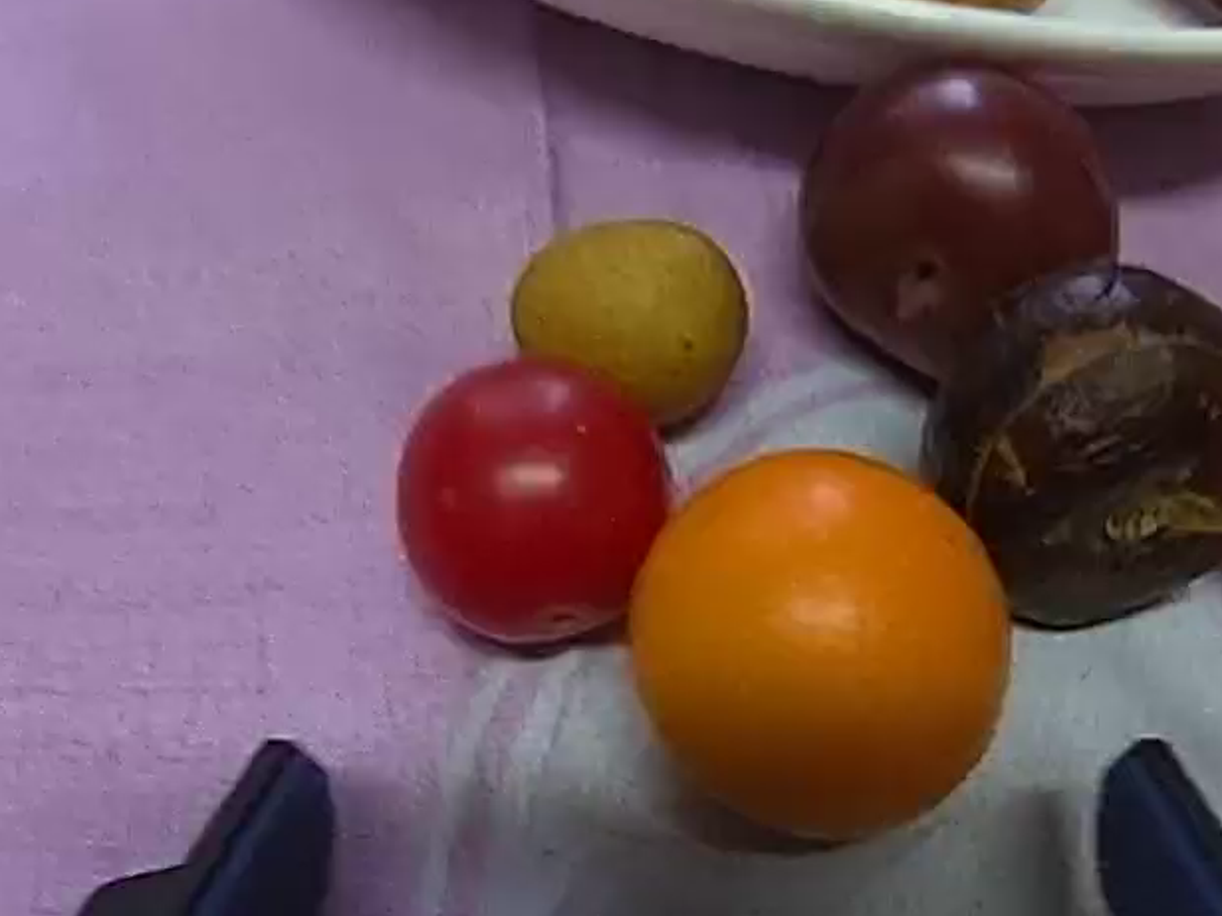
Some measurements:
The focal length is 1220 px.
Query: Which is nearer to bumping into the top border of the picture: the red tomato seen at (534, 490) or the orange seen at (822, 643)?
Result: the red tomato
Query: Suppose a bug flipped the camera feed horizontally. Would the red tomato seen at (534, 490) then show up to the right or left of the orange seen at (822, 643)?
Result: right
